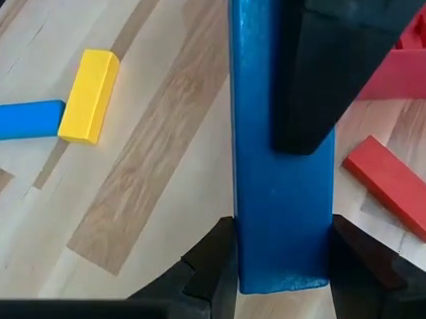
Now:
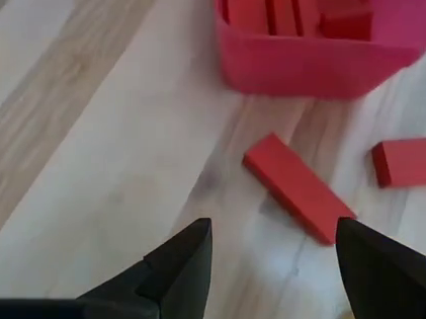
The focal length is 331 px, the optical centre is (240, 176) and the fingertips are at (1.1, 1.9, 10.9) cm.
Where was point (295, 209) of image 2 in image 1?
[396, 207]
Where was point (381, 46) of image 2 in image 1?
out of view
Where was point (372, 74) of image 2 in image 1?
out of view
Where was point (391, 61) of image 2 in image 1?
out of view
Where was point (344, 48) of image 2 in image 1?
out of view
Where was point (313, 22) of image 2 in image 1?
[411, 27]
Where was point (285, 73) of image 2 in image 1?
[384, 80]
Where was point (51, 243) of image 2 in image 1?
[182, 237]
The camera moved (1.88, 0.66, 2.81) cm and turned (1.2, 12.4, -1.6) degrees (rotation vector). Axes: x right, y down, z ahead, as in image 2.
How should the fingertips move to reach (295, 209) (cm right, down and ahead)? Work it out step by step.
Match in image 1: (396, 207)
Lens distortion: small
Without the rotation = (396, 207) rotated by (-1.2, -12.4, 1.6) degrees = (315, 215)
Disparity in x = 315 − 295 = 20 px
Pixels from centre = 315 − 240 = 75 px
Depth = (focal length × move right − pixels from centre × move ahead) ÷ disparity = (331 × 1.88 − 75 × 2.81) ÷ 20 = (622.28 − 210.75) ÷ 20 = 411.53 ÷ 20 = 20.6 cm
Right of the camera = (x − centre x) × depth ÷ focal length = (295 − 240) × 20.6 ÷ 331 = 3.4 cm
Down from the camera = (y − centre y) × depth ÷ focal length = (209 − 176) × 20.6 ÷ 331 = 2.1 cm
Offset = (right, down, depth) − fingertips = (3.4, 2.1, 20.6) − (1.1, 1.9, 10.9) = (2.3, 0.2, 9.7) cm
Would closing now pinch that exact spot? no
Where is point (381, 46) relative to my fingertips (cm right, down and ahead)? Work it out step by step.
Match in image 1: out of view, so can't triangulate
Depth ≈ 17.2 cm
Right of the camera ≈ 7.4 cm
Down from the camera ≈ -6.9 cm
Offset = (right, down, depth) − fingertips = (7.4, -6.9, 17.2) − (1.1, 1.9, 10.9) = (6.3, -8.8, 6.3) cm
Would closing now pinch that exact spot? no
